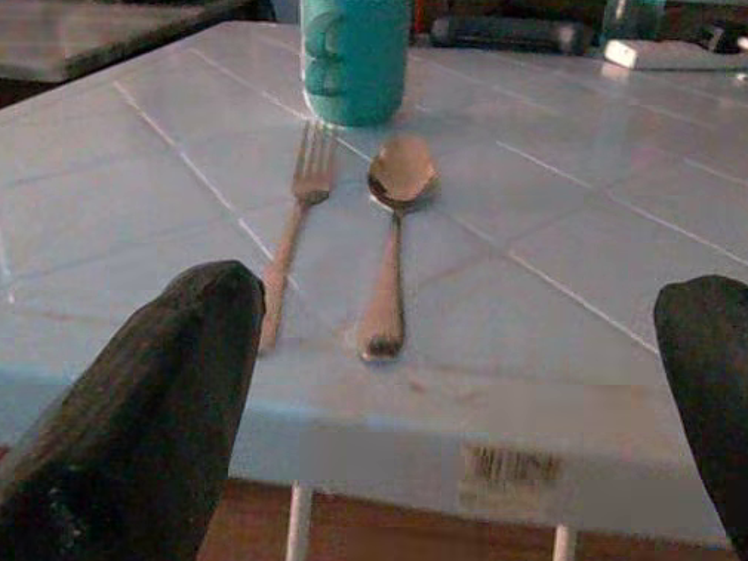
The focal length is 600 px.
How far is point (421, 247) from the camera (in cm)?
29.4
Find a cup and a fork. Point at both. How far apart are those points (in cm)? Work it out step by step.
Cup: at (356, 28), depth ≈ 39.9 cm
Fork: at (313, 176), depth ≈ 35.3 cm
Difference across the image ≈ 10.7 cm
Depth difference = 39.9 - 35.3 = 4.6 cm
Distance = sqrt(difference across the image^2 + depth difference^2) = sqrt(10.7^2 + 4.6^2) = 11.6 cm
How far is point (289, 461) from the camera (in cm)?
20.6
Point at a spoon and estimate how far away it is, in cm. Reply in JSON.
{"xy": [402, 173], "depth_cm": 34.1}
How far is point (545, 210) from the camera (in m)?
0.342
